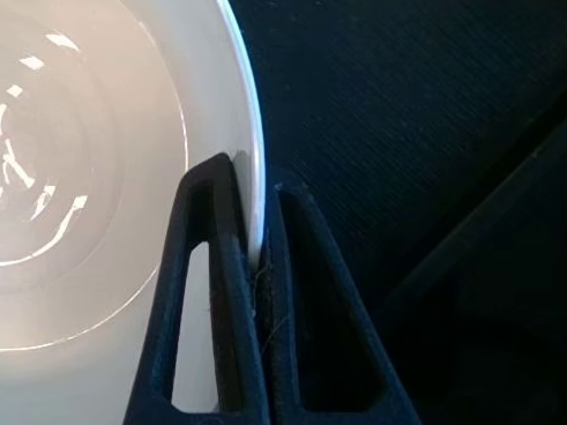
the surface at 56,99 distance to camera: 17 cm.
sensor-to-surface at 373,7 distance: 16 cm.
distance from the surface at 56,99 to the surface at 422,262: 9 cm.
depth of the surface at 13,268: 17 cm.
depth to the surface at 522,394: 17 cm.
